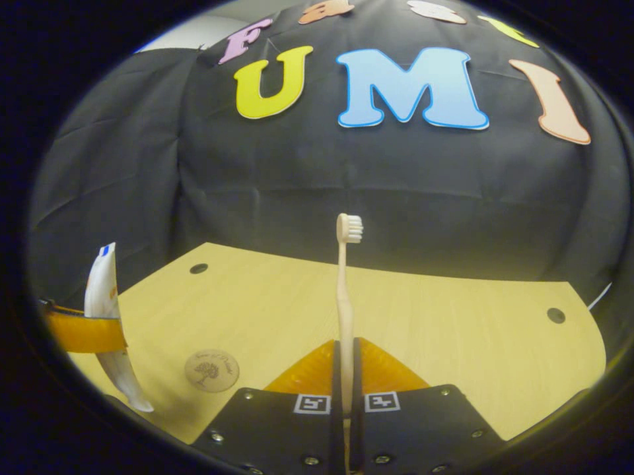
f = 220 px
Prompt: Need to know if the light wooden desk at (450, 329) is further from the camera than the spot at pixel (362, 302). Return a boolean.
Response: False

Prompt: Compute the norm of the vector from the light wooden desk at (450, 329) to the round wooden coaster at (212, 369).
Response: The Euclidean distance from the light wooden desk at (450, 329) to the round wooden coaster at (212, 369) measures 37.6cm.

Prompt: Is the spot at pixel (294, 138) nearer the camera than the round wooden coaster at (212, 369) is? Return a boolean.
Response: False

Prompt: Less than 100cm between the lens and the spot at pixel (248, 269)? Return a boolean.
Response: True

Prompt: farther from camera: the spot at pixel (189, 209) or the spot at pixel (362, 250)?
Response: Of the spot at pixel (189, 209) and the spot at pixel (362, 250), the one with the larger depth is the spot at pixel (189, 209).

